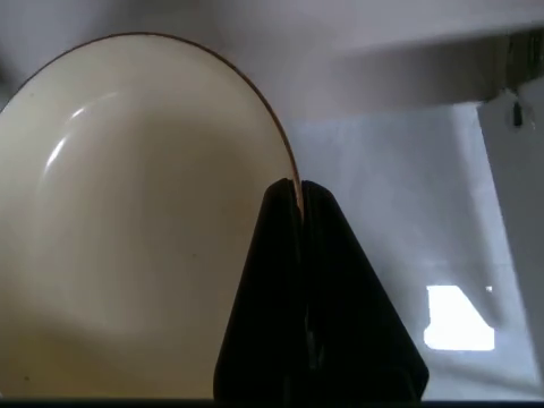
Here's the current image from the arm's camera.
Between the surface at (492,381) and the surface at (6,175), which is further from where the shot was taken? Reply in plain English.
Answer: That's the surface at (492,381).
Say which is nearer to the lens: the surface at (70,254) or the surface at (321,147). Reply in plain English.
Answer: Closer: the surface at (70,254)
Looking at this photo, what's the depth of the surface at (187,282)? (in centimetres) Reply in plain English.
Answer: Approximately 15.4 centimeters.
How far is the surface at (66,281) from where the picture was taken? (in centimetres) Reply in plain English.
Answer: 16.0 centimeters from the camera.
For the log: distance between the surface at (187,282) and the surface at (66,281)? (in centimetres) Reply in plain English.
Answer: ~5.5 centimeters
how far away is the surface at (209,78) from the camera in this shot
(in centimetres) Reply in plain English.
Answer: It's 14.2 centimeters away.
Compute the norm of the vector from the surface at (321,147) to the surface at (6,175). (in centimetres) Reply in plain English.
Answer: It comes to 52.9 centimeters.
